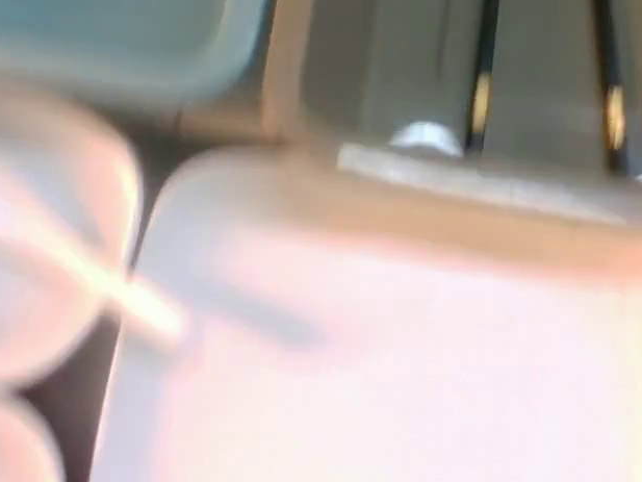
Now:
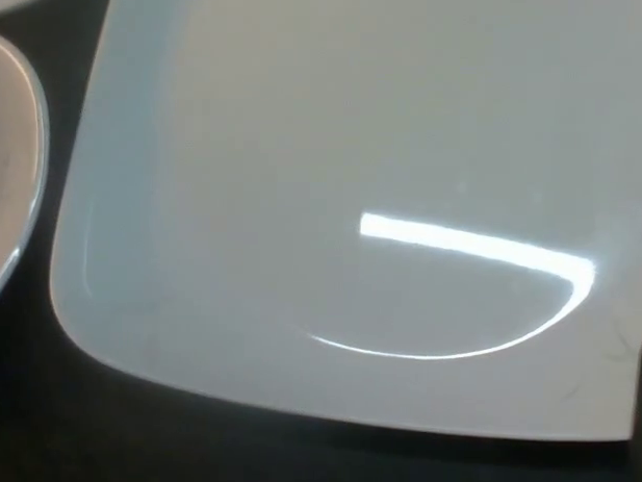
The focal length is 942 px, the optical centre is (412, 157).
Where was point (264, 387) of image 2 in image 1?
out of view
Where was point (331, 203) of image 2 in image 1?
out of view
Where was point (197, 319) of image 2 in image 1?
out of view
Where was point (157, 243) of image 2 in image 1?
out of view
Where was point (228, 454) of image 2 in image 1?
out of view
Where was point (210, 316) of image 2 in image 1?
out of view
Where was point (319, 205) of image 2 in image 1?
out of view
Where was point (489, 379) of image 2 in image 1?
out of view
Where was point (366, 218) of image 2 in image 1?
out of view
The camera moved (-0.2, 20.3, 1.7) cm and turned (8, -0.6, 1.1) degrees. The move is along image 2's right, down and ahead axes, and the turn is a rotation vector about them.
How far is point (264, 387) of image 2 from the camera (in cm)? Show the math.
Same point in image 1: out of view, so can't triangulate
Estimated depth ≈ 32.1 cm
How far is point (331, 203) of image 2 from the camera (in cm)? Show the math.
Same point in image 1: out of view, so can't triangulate
Estimated depth ≈ 34.8 cm
